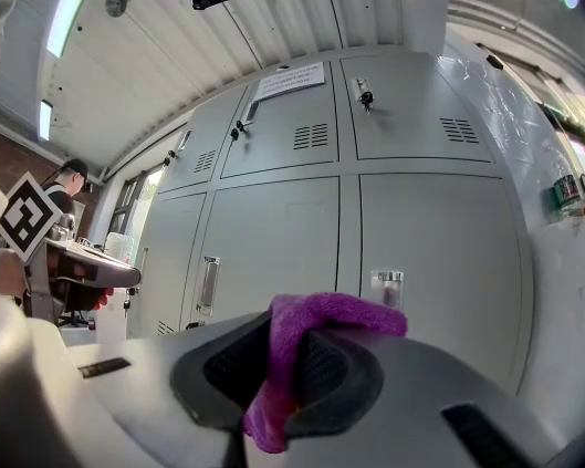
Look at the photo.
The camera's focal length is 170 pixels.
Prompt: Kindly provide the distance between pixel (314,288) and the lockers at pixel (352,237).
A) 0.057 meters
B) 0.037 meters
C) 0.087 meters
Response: C

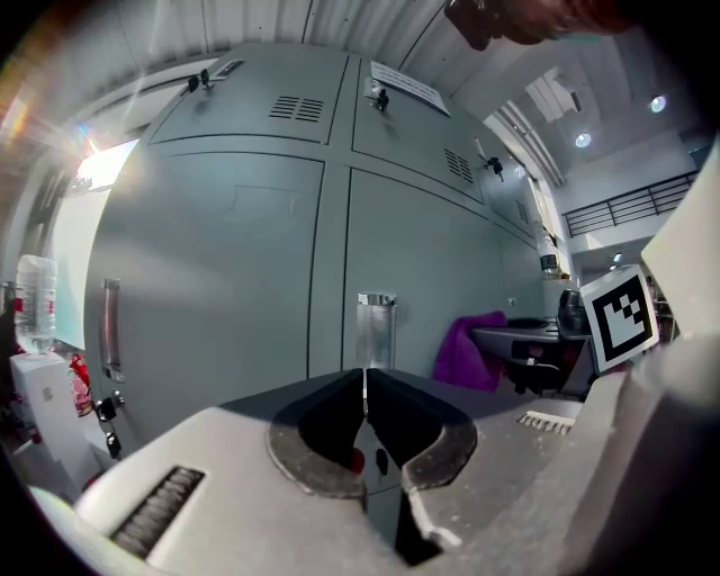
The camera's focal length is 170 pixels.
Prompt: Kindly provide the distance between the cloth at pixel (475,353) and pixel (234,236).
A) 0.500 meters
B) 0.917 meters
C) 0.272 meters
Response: C

